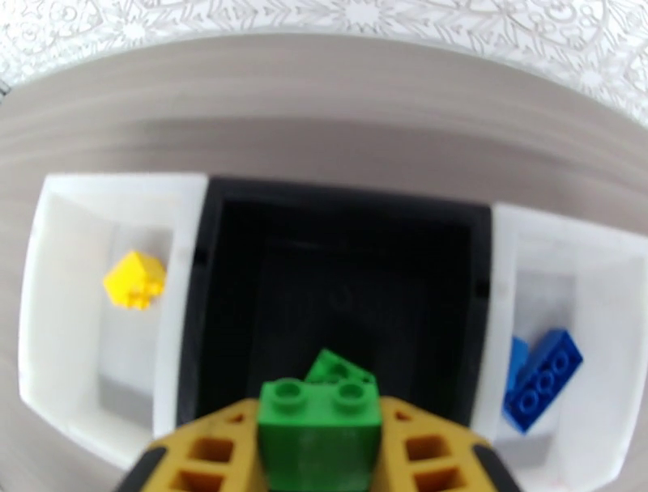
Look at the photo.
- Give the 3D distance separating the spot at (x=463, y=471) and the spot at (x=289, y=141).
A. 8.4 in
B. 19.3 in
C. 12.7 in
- A
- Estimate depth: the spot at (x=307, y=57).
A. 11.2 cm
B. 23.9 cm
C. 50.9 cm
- B
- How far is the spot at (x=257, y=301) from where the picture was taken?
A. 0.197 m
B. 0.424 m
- A
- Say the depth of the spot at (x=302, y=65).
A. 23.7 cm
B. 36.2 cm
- A
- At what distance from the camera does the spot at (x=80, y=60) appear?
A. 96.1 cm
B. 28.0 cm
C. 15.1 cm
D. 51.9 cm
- B
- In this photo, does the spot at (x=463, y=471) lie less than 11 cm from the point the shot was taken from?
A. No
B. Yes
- B
